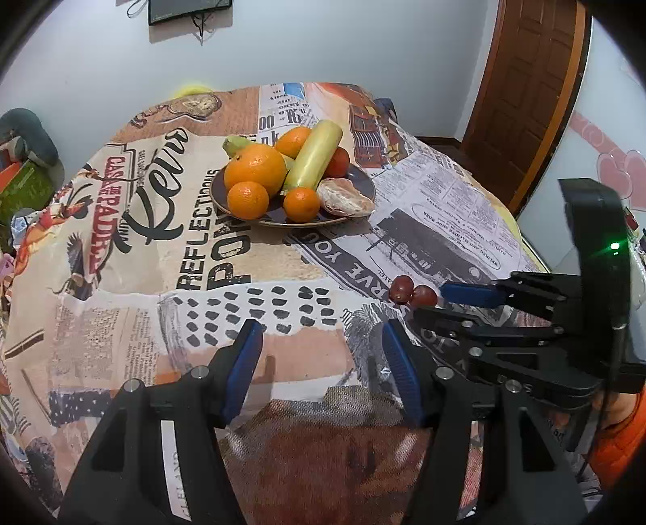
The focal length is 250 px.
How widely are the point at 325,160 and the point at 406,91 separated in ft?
5.395

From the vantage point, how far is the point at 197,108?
1.394 ft

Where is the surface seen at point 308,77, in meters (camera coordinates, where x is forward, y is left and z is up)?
(1.106, 0.086, 1.015)

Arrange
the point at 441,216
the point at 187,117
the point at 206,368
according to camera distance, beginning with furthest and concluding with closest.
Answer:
the point at 187,117 > the point at 441,216 > the point at 206,368

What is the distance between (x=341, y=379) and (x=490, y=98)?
2.240m

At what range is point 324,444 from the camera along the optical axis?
116 millimetres

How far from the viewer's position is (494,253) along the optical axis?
0.831ft

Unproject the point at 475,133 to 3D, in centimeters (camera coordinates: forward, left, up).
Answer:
(163.7, -129.3, 108.2)

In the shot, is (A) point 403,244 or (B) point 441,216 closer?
(A) point 403,244

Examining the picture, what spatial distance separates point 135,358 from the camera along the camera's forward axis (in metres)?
0.137

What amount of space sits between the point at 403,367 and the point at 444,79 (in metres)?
2.085

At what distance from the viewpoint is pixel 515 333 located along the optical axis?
10.4 centimetres

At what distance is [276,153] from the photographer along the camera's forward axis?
9.19 inches

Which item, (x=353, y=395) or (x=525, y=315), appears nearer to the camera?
(x=353, y=395)

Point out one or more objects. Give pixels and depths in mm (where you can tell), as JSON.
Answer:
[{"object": "wooden door", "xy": [525, 89]}, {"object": "dark plate", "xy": [359, 180], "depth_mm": 306}, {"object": "pale green squash", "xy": [314, 156], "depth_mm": 252}, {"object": "peeled citrus", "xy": [344, 196], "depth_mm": 222}]

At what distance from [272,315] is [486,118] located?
87.59 inches

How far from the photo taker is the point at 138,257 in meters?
0.202

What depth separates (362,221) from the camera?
0.864 ft
